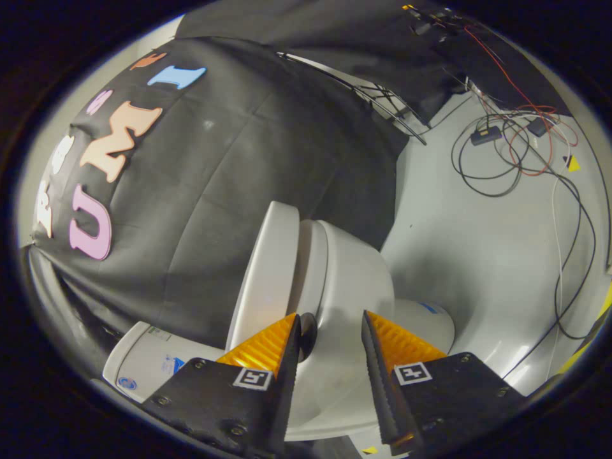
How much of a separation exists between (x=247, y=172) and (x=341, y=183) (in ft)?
1.065

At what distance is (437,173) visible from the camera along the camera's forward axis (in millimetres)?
638

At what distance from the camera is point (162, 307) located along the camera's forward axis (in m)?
0.649

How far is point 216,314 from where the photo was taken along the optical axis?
0.691 metres

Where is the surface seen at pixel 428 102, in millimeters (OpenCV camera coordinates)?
(586, -756, 727)

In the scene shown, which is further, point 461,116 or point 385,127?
point 385,127

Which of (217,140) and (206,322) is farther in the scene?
(206,322)

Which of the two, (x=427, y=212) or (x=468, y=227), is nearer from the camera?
(x=468, y=227)

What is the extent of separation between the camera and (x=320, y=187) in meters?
0.698

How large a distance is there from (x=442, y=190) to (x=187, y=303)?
1037 millimetres

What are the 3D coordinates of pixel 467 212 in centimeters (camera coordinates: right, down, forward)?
(42.9, -5.8, 43.8)

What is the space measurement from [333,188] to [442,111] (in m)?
0.781

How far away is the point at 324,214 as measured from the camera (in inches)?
27.89

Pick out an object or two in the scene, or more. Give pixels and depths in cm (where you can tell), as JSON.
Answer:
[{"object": "seat", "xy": [308, 261]}, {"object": "black cloth wall", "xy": [203, 191], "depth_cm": 63.2}, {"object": "toilet lid", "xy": [264, 274]}, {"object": "floor", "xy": [477, 255], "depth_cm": 35.1}]

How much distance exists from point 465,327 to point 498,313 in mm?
82

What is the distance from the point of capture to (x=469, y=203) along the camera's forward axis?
1.457 ft

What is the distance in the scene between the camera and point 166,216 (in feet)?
2.030

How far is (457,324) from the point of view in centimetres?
31.4
